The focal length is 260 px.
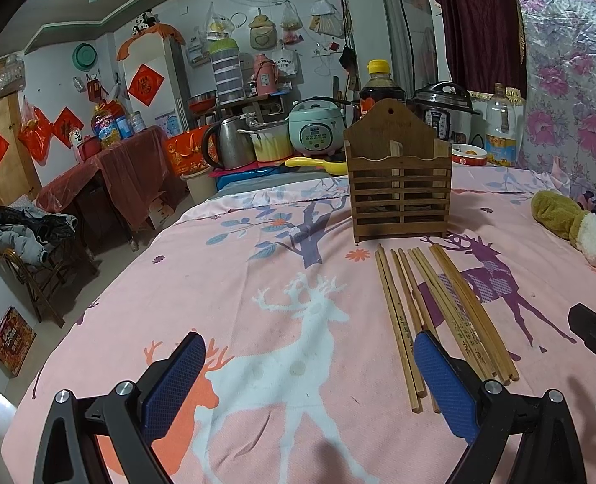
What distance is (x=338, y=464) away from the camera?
0.114 meters

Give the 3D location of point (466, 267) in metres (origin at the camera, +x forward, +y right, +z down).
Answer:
(0.259, 0.201, 0.027)

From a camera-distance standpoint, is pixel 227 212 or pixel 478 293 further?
pixel 227 212

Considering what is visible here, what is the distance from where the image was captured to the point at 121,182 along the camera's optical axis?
4.395 ft

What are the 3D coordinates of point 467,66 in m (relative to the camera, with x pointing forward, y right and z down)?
(0.709, 0.685, -0.756)

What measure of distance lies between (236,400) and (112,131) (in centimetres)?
185.0

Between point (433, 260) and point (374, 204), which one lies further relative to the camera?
point (374, 204)

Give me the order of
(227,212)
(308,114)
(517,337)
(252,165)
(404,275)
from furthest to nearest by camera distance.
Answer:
(252,165), (308,114), (227,212), (404,275), (517,337)

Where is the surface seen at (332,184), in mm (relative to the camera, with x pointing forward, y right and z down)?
(581, 79, -134)

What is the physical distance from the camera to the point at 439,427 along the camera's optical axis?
0.392 feet

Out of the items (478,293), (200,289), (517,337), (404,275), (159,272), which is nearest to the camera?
(517,337)

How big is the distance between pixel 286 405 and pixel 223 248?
28.2cm

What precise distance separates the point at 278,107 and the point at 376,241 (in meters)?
1.969

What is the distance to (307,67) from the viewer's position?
1963 mm

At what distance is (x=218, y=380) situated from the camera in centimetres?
18.6

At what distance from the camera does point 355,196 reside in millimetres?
334

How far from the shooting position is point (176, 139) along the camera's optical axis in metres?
1.786

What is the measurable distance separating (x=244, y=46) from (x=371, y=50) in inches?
44.12

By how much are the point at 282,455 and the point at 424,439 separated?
9.5cm

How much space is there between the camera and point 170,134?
204.4cm

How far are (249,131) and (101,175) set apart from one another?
1.015 m

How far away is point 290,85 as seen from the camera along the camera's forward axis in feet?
6.491

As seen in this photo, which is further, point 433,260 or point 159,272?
point 159,272
